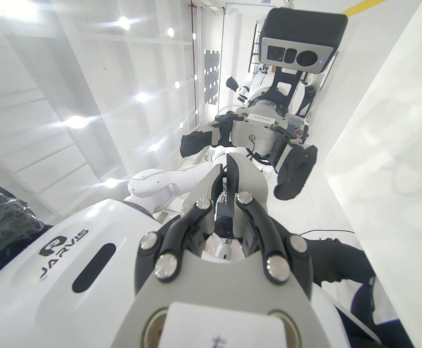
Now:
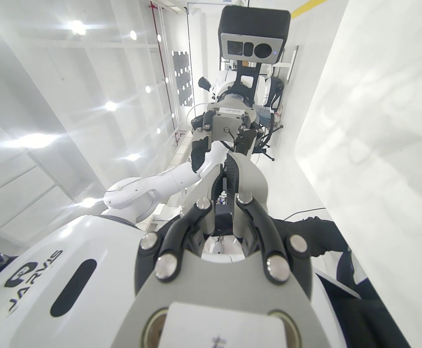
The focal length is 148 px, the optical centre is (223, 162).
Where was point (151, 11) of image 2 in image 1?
[190, 10]
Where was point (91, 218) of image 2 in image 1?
[115, 203]
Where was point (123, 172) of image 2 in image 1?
[144, 160]
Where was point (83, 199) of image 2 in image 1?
[106, 179]
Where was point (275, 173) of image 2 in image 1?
hidden
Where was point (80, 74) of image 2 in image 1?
[120, 65]
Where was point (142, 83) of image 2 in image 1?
[173, 79]
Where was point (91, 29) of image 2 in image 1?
[134, 24]
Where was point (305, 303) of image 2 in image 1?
on the gripper
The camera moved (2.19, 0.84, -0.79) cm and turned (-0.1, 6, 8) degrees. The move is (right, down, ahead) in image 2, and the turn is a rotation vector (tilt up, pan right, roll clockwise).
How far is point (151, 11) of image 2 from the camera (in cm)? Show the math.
Same point in image 1: (190, 10)
Lens distortion: small
With the camera's turn undone = (190, 10) rotated by (0.1, -6, -8) degrees = (151, 11)
Parallax in x = 151 - 151 = 0 px, too small to triangulate
Depth by eye ≈ 475.8 cm
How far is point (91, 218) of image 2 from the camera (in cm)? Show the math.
Same point in image 1: (115, 203)
Lens distortion: small
With the camera's turn undone = (115, 203) rotated by (0.1, -6, -8) degrees = (97, 223)
Parallax in x = 97 - 91 = 6 px, too small to triangulate
Depth by eye ≈ 34.2 cm
